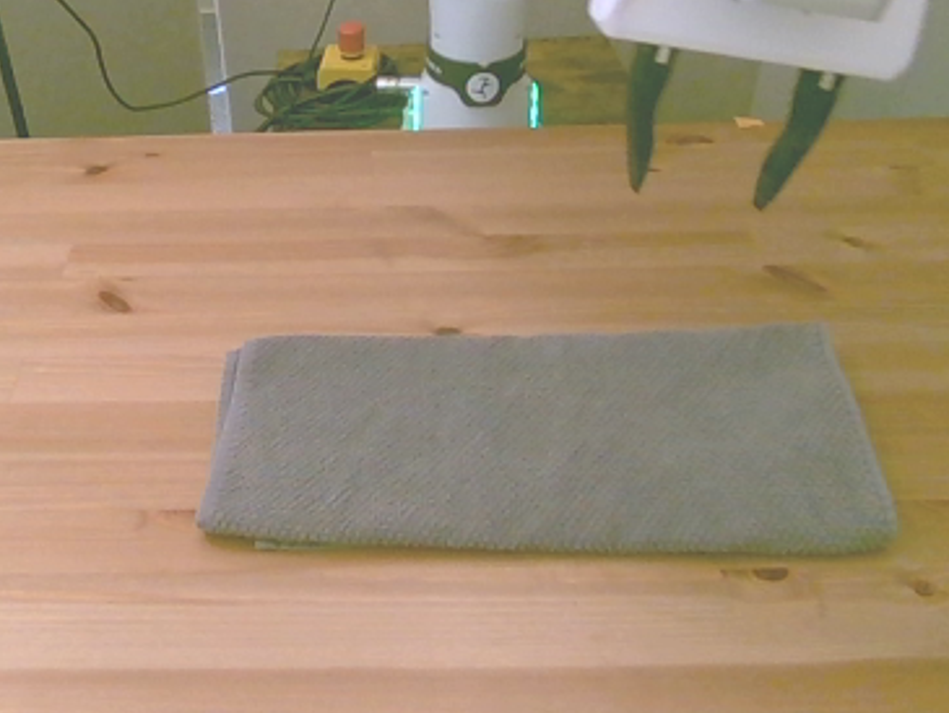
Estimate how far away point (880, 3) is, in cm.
61.8
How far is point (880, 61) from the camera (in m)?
0.629
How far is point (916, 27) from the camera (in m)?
0.621
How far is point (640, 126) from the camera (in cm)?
65.3
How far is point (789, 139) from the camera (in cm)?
65.6
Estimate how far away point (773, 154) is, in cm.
66.9
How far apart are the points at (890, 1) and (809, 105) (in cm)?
7.5
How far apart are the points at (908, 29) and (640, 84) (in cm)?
15.9
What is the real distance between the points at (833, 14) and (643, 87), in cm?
11.6
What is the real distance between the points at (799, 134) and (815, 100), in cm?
2.3
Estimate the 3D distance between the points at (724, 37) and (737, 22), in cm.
1.1
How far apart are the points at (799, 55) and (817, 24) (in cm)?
2.1
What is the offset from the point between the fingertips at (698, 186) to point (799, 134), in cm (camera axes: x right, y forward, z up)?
5.5, -2.6, 3.3
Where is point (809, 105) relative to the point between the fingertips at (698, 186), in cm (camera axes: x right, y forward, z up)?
5.8, -3.3, 5.0
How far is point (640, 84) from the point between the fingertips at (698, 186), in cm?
8.4
